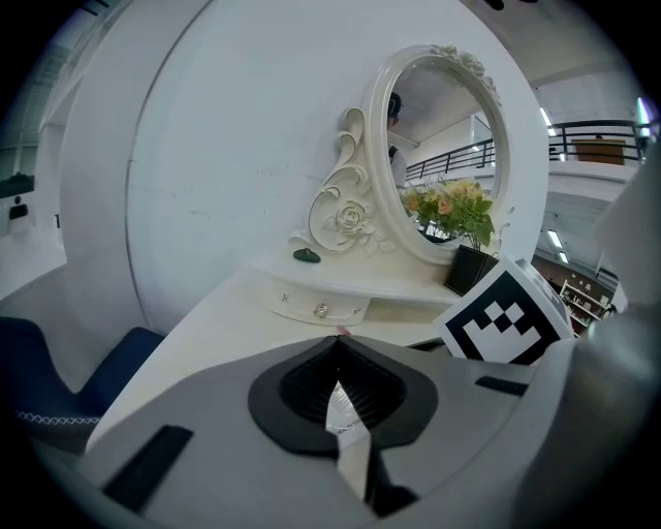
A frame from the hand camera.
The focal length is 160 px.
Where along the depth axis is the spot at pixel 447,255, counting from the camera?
Somewhere near 36.0cm.
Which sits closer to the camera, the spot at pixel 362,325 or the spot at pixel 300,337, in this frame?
The spot at pixel 300,337, by the look of it.
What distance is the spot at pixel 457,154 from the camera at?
The depth is 301.7cm.
